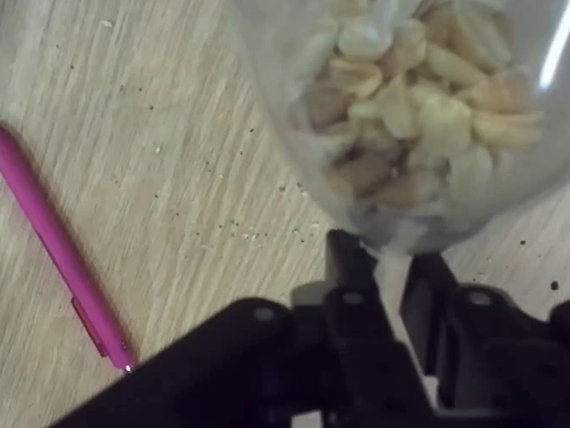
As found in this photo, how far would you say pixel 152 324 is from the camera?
327 mm

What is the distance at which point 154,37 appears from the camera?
259 millimetres

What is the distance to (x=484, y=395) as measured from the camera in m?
0.108

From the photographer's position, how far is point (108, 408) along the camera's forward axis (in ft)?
0.308

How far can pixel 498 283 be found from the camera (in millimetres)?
317

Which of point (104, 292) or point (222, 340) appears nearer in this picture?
point (222, 340)

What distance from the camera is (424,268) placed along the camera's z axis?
0.485 feet

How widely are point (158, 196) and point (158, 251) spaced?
3.0 centimetres

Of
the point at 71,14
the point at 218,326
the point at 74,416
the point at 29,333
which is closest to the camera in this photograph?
the point at 74,416

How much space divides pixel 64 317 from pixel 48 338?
0.017m

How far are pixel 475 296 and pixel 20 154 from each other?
0.222 m

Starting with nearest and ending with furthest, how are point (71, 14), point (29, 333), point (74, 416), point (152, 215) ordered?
point (74, 416) → point (71, 14) → point (152, 215) → point (29, 333)

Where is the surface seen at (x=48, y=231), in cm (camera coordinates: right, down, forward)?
(-11.1, 0.8, 29.2)

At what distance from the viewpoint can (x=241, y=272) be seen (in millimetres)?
313

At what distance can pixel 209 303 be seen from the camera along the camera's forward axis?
0.321 meters

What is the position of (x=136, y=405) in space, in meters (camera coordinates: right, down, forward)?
(-0.022, 0.029, 0.094)

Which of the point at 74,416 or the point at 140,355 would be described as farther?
the point at 140,355

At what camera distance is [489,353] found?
0.106 m

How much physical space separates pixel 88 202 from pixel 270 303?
196 millimetres

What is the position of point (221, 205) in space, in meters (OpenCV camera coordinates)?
(-0.030, -0.004, 0.296)

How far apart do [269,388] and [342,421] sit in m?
0.027
